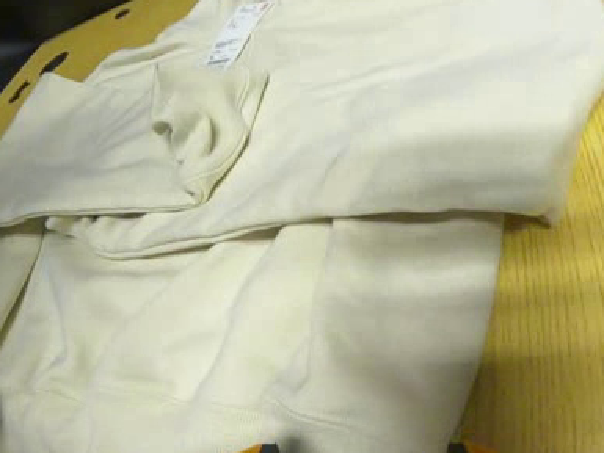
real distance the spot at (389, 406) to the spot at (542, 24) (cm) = 24.5
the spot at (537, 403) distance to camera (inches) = 6.1
